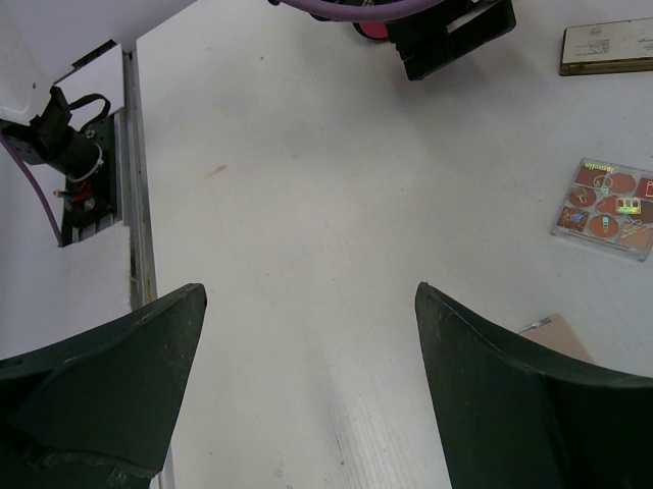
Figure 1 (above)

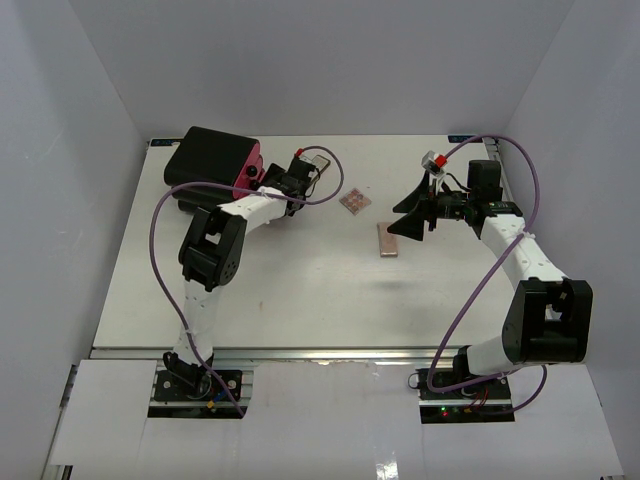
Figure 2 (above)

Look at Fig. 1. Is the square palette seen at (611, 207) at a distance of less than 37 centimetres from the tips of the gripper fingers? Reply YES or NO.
YES
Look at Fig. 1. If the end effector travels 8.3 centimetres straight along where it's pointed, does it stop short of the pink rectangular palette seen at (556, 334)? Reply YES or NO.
NO
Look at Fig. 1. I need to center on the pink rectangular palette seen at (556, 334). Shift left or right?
Right
